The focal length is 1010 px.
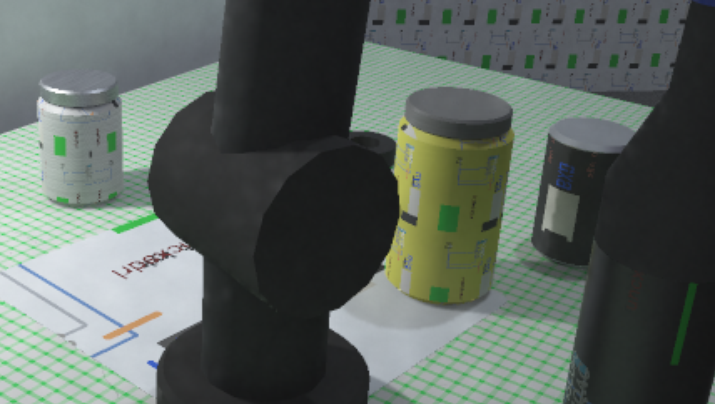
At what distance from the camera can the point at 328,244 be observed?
21.30 inches

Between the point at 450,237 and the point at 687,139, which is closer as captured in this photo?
the point at 687,139

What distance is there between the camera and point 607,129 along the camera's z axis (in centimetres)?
84.2

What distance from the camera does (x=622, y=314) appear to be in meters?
0.538

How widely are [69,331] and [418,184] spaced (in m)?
0.271

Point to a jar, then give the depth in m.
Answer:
(81, 137), 0.851 m

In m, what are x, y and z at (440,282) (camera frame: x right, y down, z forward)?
(0.062, 0.061, 0.763)

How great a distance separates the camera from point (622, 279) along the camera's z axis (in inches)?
20.99

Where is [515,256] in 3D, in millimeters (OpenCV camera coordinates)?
(133, 46, 863)

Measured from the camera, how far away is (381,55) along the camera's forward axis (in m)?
1.384

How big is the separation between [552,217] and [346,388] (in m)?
0.304

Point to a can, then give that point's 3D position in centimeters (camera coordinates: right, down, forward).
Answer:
(575, 187), at (17.4, -1.1, 82.1)

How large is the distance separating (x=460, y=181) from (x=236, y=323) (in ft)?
0.752

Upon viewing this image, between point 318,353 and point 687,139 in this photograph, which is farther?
point 318,353

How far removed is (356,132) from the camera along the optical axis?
3.448ft

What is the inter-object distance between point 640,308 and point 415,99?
0.900 ft

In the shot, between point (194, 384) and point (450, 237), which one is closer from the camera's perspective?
point (194, 384)

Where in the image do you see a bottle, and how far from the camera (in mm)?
[664, 267], 518 mm

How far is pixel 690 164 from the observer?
504mm

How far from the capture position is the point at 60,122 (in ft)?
2.770
